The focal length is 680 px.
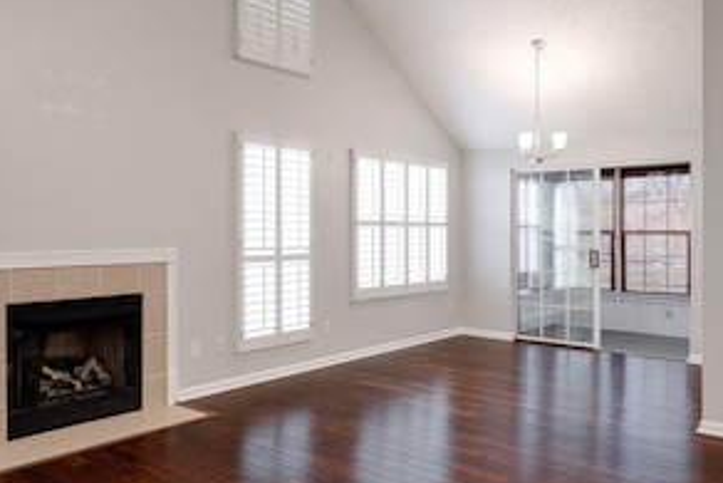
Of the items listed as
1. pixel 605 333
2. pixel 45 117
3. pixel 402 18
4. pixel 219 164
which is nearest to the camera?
pixel 45 117

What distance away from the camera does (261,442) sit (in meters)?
4.28

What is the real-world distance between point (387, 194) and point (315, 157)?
1260 millimetres

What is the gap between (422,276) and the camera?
803 centimetres

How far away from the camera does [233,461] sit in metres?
3.91

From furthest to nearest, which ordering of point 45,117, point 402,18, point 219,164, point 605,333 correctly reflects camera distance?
point 605,333 > point 402,18 > point 219,164 > point 45,117

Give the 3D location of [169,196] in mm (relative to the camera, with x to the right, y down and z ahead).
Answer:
(-1494, -343, 5043)

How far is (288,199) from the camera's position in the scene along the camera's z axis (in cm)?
608

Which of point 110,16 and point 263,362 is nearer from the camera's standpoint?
point 110,16

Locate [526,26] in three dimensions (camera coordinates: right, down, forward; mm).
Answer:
(1477, -2005, 6573)

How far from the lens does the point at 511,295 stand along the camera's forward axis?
8.58 metres

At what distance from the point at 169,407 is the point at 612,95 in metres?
5.26

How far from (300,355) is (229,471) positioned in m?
2.56

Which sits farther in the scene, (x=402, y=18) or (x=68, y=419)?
(x=402, y=18)

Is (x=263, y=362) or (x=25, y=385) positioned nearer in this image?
(x=25, y=385)

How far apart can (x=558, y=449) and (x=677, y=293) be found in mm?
6015

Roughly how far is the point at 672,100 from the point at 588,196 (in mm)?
1580

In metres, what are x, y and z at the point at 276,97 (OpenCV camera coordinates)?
(-0.79, -1.28, 5.98)

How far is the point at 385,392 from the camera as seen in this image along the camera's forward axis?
224 inches

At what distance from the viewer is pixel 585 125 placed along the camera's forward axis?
7826 mm

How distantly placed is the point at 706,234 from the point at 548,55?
8.90 feet

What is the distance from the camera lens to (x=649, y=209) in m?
9.90

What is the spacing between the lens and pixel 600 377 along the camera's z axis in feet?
21.6
